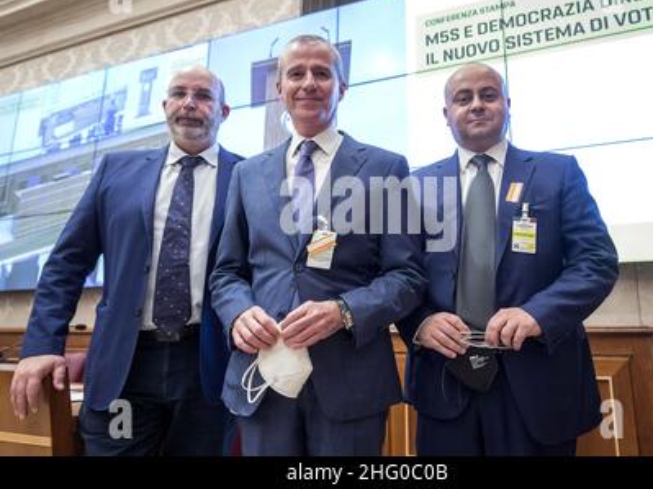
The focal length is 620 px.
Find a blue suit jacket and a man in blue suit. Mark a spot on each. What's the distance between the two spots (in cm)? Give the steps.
Blue suit jacket: pixel (531, 290), depth ≈ 146.1 cm
Man in blue suit: pixel (313, 275), depth ≈ 134.7 cm
Offset in the image plane ≈ 50.2 cm
Depth offset = 146.1 − 134.7 = 11.4 cm
Total distance = √(offset in the image plane² + depth offset²) = √(50.2² + 11.4²) = 51.5 cm
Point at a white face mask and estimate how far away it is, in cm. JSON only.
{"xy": [279, 372], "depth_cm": 124.2}
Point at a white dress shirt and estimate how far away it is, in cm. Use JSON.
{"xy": [197, 226], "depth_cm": 162.9}
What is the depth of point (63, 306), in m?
1.56
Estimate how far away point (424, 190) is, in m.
1.63
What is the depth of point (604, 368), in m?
2.25
